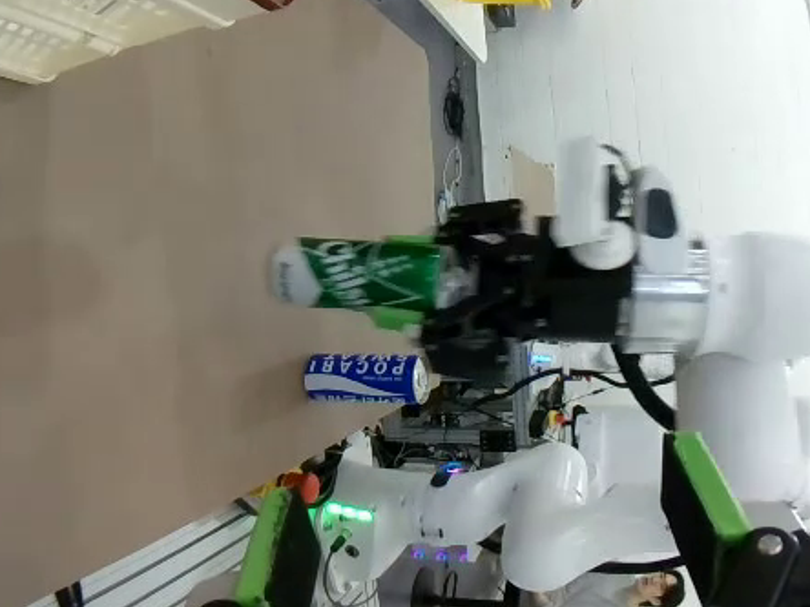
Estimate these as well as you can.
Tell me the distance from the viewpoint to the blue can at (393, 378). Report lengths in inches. 26.6in
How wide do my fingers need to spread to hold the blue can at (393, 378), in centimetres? 5.1cm
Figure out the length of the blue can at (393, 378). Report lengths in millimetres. 135mm
